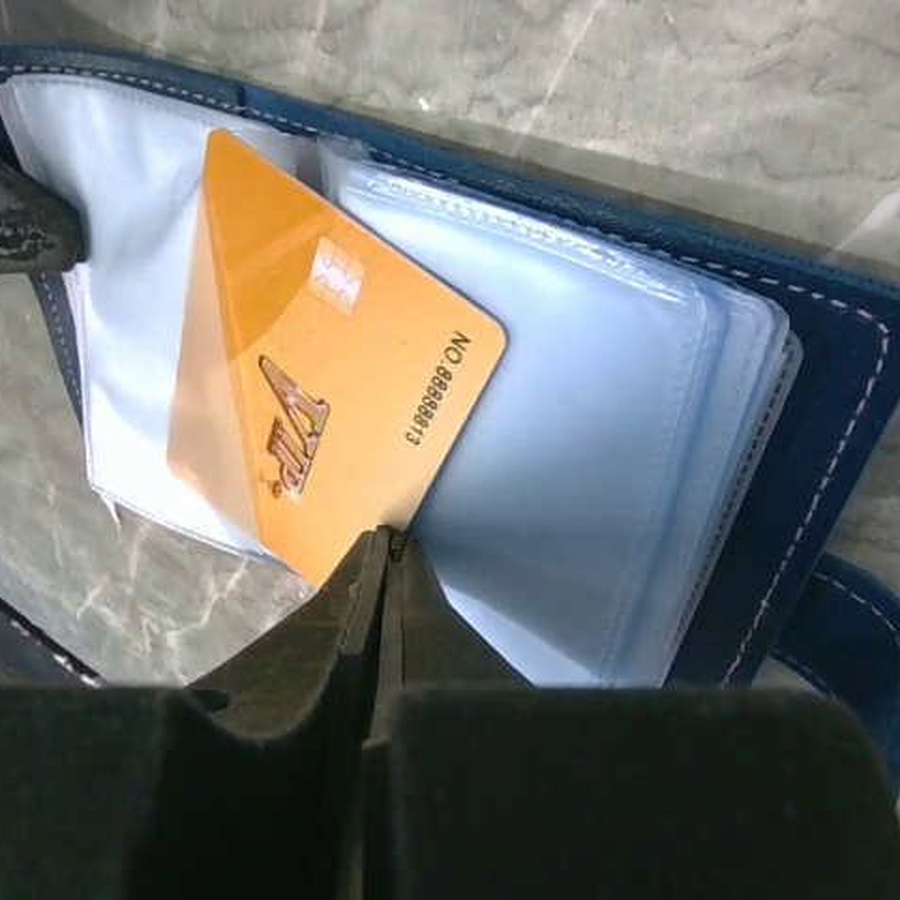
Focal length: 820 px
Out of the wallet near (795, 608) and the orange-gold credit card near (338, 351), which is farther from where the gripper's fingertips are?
The wallet.

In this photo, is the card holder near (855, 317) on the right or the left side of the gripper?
Right.

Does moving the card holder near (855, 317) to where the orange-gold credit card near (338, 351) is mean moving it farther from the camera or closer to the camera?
Farther.

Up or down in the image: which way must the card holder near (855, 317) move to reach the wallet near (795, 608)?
Down.

